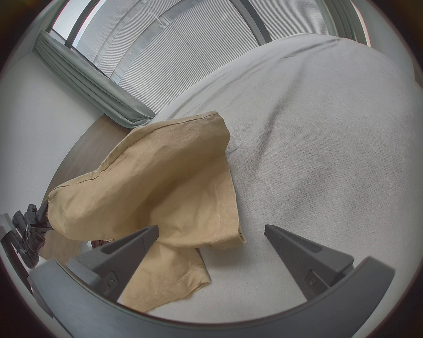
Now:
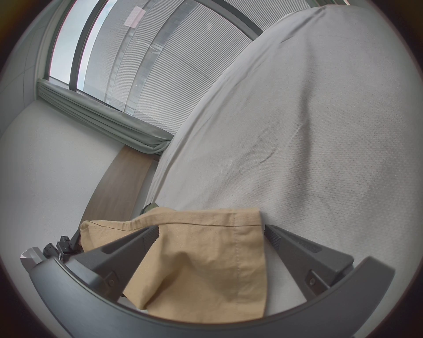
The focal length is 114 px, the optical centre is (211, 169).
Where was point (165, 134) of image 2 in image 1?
[148, 111]
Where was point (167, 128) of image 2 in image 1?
[150, 106]
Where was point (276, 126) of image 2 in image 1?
[247, 128]
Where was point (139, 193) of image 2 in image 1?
hidden
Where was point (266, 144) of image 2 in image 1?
[235, 140]
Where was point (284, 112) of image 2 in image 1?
[256, 120]
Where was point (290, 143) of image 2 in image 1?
[252, 143]
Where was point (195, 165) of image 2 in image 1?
hidden
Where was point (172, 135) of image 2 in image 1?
[155, 114]
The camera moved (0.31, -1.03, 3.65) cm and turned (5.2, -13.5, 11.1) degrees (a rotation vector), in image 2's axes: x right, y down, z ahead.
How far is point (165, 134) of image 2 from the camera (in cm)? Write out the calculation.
Same point in image 1: (148, 111)
Lens distortion: too large to triangulate
Depth ≈ 121.3 cm
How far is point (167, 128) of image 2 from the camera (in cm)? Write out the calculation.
Same point in image 1: (150, 106)
Lens distortion: too large to triangulate
Depth ≈ 125.7 cm
